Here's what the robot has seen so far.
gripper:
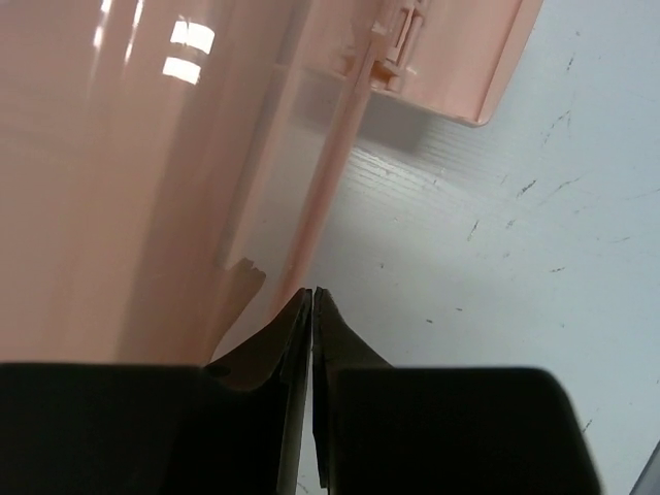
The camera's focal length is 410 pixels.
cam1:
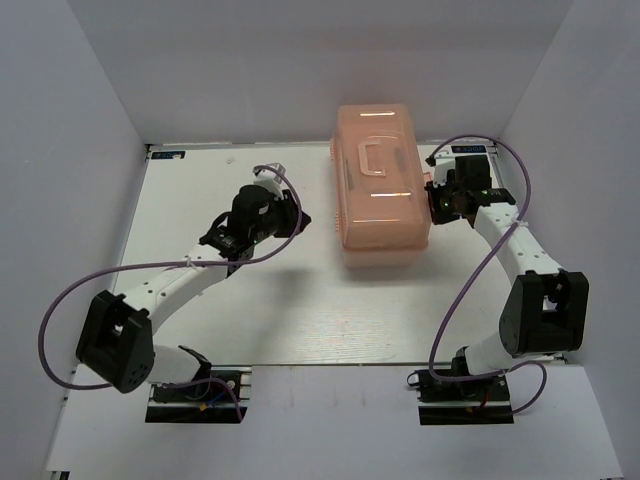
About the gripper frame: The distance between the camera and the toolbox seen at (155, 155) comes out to 10.3in.
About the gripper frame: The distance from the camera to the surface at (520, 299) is 10.9in.
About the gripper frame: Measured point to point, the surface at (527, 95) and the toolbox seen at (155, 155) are 9.5in apart.
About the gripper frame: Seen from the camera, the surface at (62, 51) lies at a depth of 9.8in.
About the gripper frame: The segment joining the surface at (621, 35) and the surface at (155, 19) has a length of 11.4in.
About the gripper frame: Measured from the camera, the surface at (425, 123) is 10.2in away.
